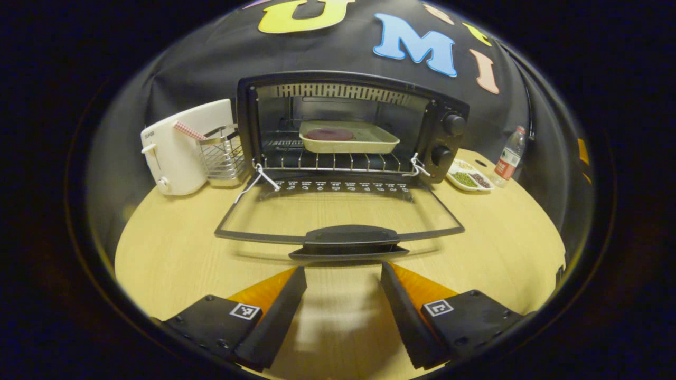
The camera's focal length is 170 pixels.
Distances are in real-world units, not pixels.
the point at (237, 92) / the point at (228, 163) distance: 14 cm.
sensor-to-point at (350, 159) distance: 26 cm.
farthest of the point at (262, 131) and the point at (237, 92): The point at (262, 131).
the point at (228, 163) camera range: 25 cm.
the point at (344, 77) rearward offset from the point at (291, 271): 3 cm.
